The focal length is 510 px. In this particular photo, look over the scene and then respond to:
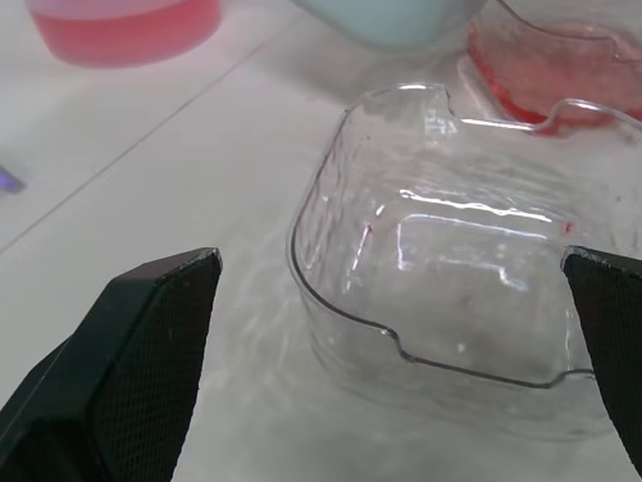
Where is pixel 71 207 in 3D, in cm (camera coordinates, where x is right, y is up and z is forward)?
(-15.4, 2.1, 31.8)

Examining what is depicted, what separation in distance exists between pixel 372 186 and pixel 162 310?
245mm

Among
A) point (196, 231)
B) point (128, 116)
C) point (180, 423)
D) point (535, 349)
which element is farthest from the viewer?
point (128, 116)

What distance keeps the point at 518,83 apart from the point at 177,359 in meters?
0.32

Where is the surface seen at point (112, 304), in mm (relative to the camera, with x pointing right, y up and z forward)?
(-29, -9, 72)

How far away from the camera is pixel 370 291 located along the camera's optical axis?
26.1cm

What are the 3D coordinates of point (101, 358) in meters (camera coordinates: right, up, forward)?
(-0.026, -0.014, 0.062)

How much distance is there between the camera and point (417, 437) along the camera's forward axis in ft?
0.69

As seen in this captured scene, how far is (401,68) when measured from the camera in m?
0.41

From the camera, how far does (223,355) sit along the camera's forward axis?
0.798 feet

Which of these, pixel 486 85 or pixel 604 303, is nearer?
pixel 604 303

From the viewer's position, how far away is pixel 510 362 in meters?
0.23

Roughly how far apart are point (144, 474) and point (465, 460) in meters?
0.17

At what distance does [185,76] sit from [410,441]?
338mm

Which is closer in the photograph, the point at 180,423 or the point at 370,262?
the point at 180,423

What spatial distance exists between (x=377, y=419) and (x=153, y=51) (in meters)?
0.36

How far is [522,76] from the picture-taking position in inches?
12.61

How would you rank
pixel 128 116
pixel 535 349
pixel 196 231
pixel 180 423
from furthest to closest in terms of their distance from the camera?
pixel 128 116 > pixel 196 231 > pixel 535 349 > pixel 180 423

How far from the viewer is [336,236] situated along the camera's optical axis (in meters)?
0.28

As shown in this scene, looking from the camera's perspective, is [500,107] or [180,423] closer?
[180,423]

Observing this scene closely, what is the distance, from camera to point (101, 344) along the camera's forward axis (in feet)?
0.21

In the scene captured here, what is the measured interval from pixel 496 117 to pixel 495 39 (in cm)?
5.3

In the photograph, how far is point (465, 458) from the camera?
0.665ft
